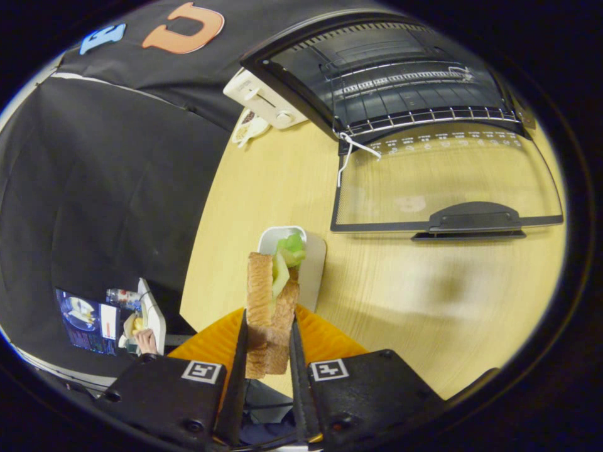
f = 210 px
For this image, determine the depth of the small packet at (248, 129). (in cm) Looks like 44.7 centimetres.
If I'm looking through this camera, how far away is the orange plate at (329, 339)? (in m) Approximately 0.092 metres.
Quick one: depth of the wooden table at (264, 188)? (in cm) Its depth is about 35.6 centimetres.
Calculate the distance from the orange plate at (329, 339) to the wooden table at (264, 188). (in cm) About 31.2 centimetres, straight-line.
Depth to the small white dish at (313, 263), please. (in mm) That's 210 millimetres.
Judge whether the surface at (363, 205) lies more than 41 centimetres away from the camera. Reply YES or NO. NO
